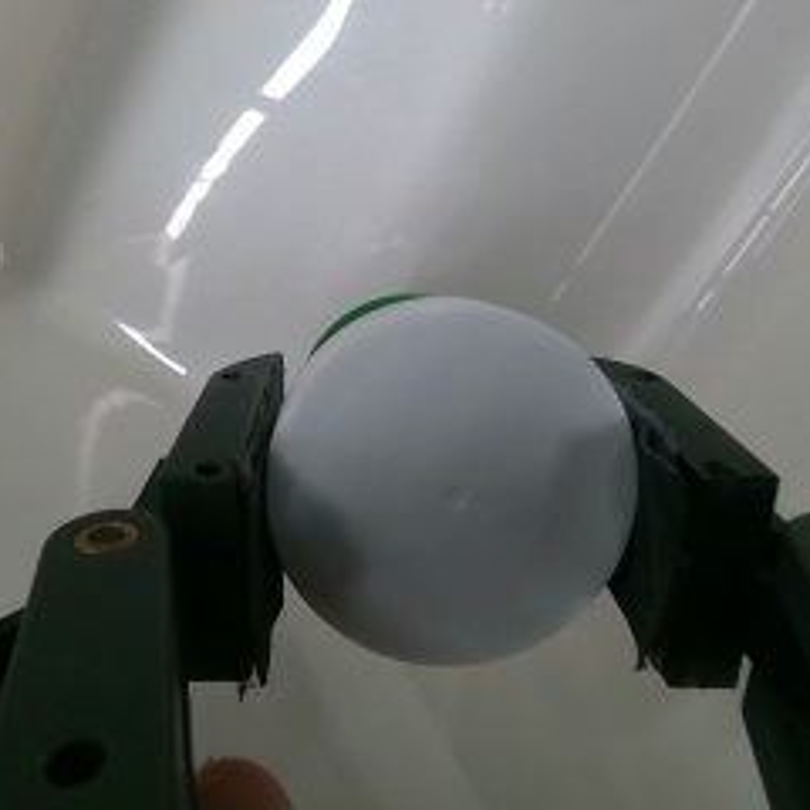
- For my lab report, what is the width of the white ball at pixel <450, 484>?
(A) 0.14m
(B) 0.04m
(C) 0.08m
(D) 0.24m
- B
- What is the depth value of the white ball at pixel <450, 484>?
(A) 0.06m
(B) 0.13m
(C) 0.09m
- C
